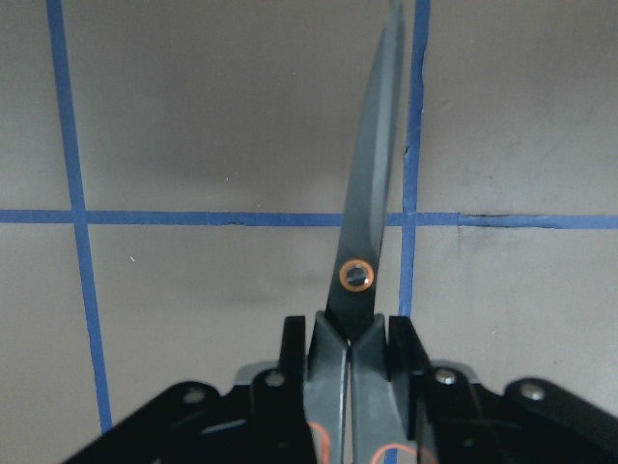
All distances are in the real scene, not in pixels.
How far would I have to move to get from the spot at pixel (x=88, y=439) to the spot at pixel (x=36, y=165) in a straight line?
Straight line: 22.7 centimetres.
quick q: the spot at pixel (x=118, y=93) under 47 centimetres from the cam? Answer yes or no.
Yes.
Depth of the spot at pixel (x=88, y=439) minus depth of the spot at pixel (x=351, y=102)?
by 6.6 centimetres
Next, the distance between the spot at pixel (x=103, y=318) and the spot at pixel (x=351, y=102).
Looks like 24.6 centimetres.
